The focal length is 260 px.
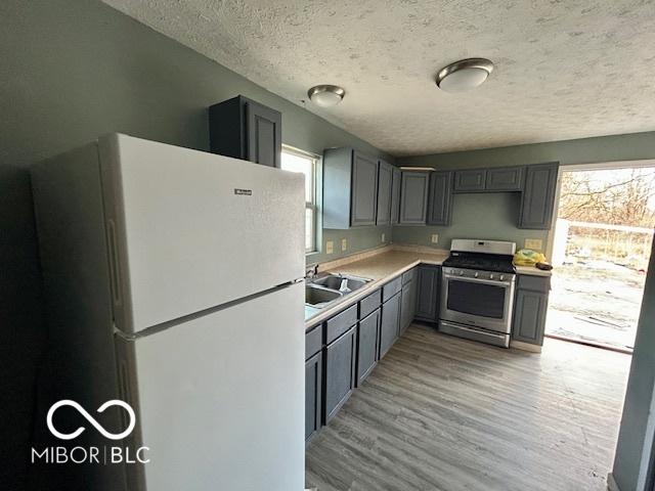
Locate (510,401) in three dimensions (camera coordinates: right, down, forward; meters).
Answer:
(1.46, 1.25, 2.10)

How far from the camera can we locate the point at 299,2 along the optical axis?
1.11 m

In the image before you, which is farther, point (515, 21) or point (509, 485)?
point (509, 485)

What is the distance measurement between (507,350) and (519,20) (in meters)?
2.98

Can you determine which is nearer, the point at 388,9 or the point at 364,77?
the point at 388,9

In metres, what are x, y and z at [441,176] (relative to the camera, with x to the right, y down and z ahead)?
(1.52, -0.92, 3.50)

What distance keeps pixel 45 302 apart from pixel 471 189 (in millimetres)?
3831

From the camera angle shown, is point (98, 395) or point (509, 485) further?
point (509, 485)

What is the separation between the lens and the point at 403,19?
46.9 inches

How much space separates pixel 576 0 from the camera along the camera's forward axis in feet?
3.49

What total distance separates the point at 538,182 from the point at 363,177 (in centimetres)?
204

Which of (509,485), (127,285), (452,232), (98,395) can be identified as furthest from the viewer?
(452,232)

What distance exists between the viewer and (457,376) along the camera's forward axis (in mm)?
2410

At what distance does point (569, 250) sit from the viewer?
3506 mm

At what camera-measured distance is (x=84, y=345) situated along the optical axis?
819 millimetres

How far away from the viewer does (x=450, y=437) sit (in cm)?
176

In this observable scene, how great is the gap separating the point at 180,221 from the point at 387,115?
2218 mm

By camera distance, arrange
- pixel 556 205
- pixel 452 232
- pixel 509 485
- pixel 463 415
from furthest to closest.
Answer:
pixel 452 232 > pixel 556 205 > pixel 463 415 > pixel 509 485

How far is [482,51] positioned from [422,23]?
1.46 ft

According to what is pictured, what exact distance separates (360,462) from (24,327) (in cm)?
178

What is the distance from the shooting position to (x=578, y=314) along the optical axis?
3.66 m

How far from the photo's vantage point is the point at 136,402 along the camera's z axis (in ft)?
2.12

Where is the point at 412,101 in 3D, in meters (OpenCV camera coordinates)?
(0.67, -1.13, 2.07)
